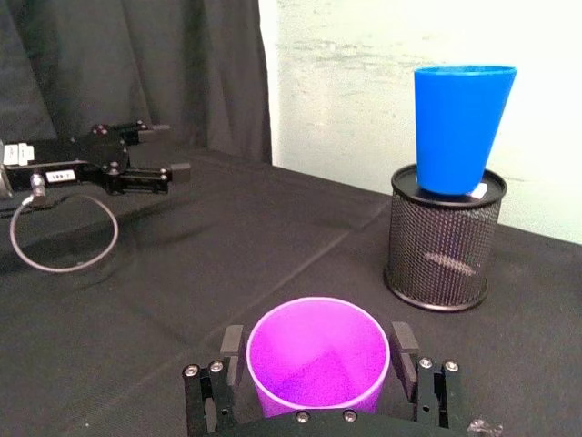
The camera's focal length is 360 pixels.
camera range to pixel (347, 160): 88.9 cm
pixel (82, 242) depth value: 41.7 cm
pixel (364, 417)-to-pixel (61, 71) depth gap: 56.4 cm
